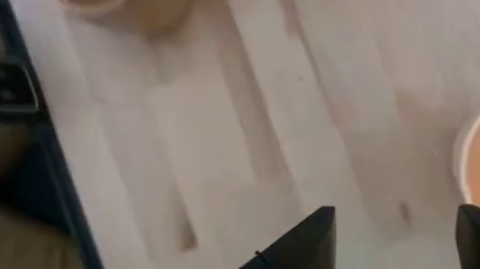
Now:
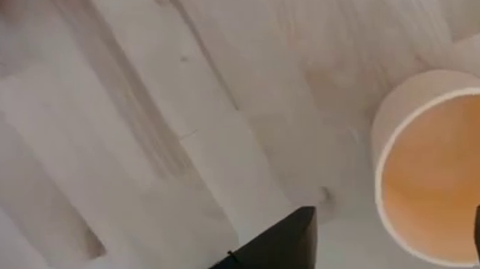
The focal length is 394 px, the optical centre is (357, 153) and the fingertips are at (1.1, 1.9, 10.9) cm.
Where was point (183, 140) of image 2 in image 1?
[284, 145]
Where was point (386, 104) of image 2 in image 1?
[465, 124]
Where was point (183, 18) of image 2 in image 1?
[305, 48]
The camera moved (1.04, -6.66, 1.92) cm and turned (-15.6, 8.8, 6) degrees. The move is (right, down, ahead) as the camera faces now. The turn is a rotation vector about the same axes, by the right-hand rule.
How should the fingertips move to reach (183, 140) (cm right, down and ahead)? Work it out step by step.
Same point in image 1: (284, 145)
Lens distortion: small
Without the rotation = (284, 145) rotated by (15.6, -8.8, -6) degrees = (208, 43)
Parallax in y = 43 - 140 = -97 px
Pixels from centre = 43 - 153 = -110 px
Depth = (focal length × move down - pixels from centre × move ahead) / parallax = (394 × (-6.66) - (-110) × 1.92) / (-97) = (-2624.04 - (-211.2)) / (-97) = -2412.84 / (-97) = 24.9 cm
Right of the camera = (x - centre x) × depth / focal length = (183 - 357) × 24.9 / 394 = -11.0 cm
Down from the camera = (y - centre y) × depth / focal length = (140 - 153) × 24.9 / 394 = -0.8 cm
Offset = (right, down, depth) - fingertips = (-11.0, -0.8, 24.9) - (1.1, 1.9, 10.9) = (-12.1, -2.7, 14.0) cm
Would the fingertips close on that exact spot? no
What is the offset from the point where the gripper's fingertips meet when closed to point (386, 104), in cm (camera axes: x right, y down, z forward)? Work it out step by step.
Same point in image 1: (465, 124)
Lens distortion: small
Without the rotation = (465, 124) rotated by (15.6, -8.8, -6) degrees = (397, 5)
Parallax in y = 5 - 104 = -99 px
Pixels from centre = 5 - 153 = -148 px
Depth = (focal length × move down - pixels from centre × move ahead) / parallax = (394 × (-6.66) - (-148) × 1.92) / (-99) = (-2624.04 - (-284.16)) / (-99) = -2339.88 / (-99) = 23.6 cm
Right of the camera = (x - centre x) × depth / focal length = (386 - 357) × 23.6 / 394 = 1.7 cm
Down from the camera = (y - centre y) × depth / focal length = (104 - 153) × 23.6 / 394 = -2.9 cm
Offset = (right, down, depth) - fingertips = (1.7, -2.9, 23.6) - (1.1, 1.9, 10.9) = (0.6, -4.8, 12.7) cm
Would the fingertips close on that exact spot? no
